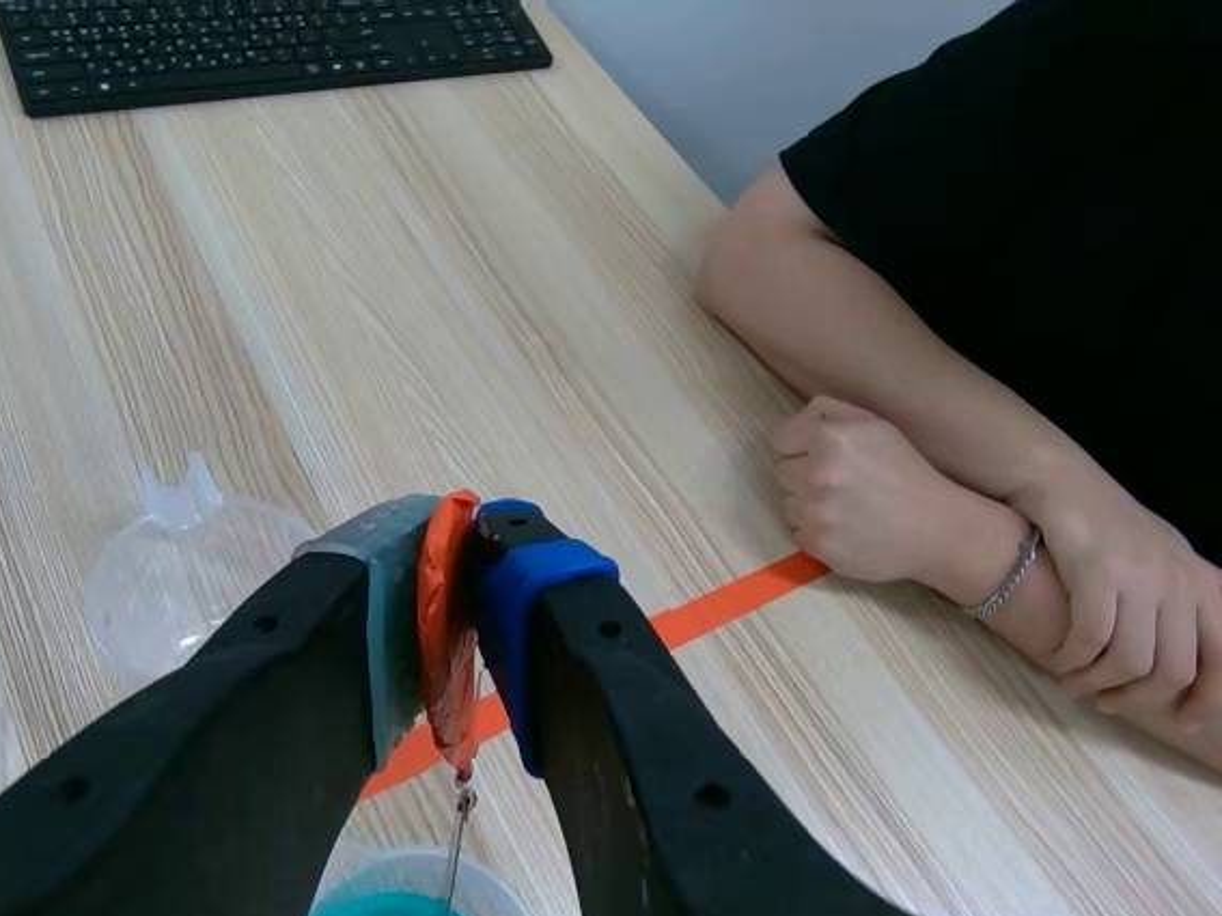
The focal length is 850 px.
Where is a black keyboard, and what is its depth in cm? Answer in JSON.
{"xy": [85, 54], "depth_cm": 59.7}
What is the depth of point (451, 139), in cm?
64.8
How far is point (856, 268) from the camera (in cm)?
51.1
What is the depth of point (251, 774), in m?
0.08
